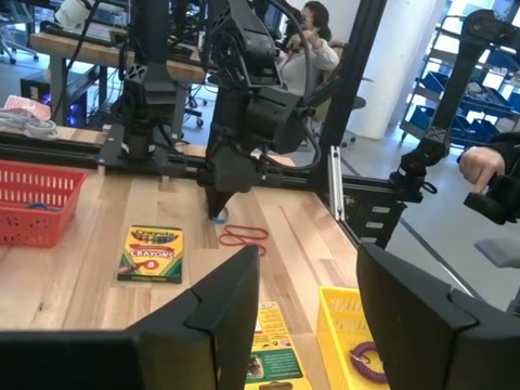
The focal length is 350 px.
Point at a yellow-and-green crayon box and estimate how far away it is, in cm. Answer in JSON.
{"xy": [152, 254], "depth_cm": 43.4}
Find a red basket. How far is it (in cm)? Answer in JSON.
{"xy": [8, 185], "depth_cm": 46.4}
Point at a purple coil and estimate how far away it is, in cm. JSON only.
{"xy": [359, 348], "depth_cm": 38.2}
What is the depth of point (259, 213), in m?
0.613
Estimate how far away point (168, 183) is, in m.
0.629
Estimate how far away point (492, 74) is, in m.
4.938
